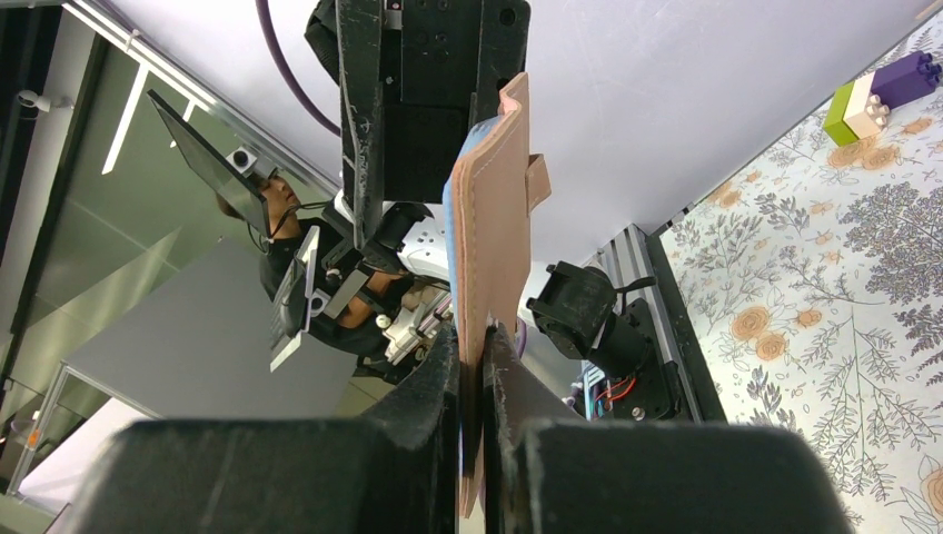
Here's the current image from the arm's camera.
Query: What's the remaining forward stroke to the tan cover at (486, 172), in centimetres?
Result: 0.7
